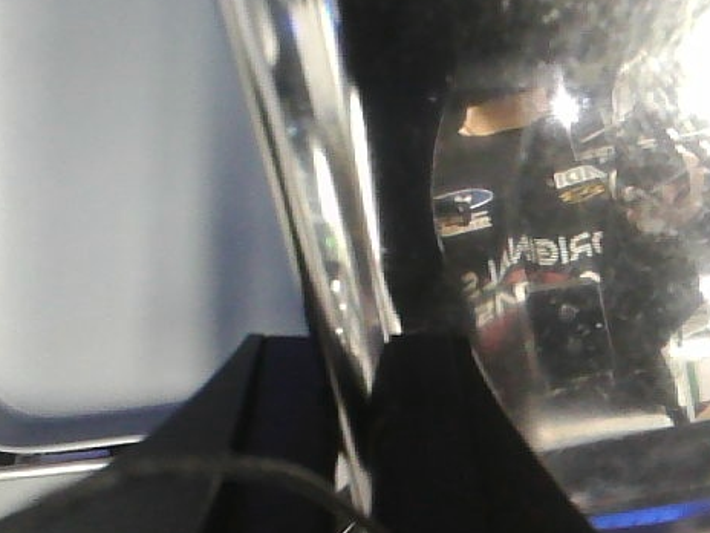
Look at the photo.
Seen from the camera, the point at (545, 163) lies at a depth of 16 centimetres.
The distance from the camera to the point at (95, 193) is 26 centimetres.
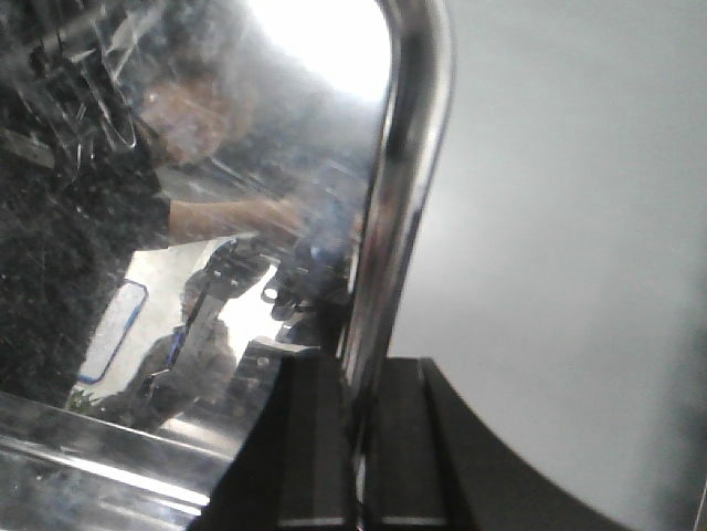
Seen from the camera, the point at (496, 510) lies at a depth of 7 centimetres.
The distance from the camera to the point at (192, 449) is 18 centimetres.
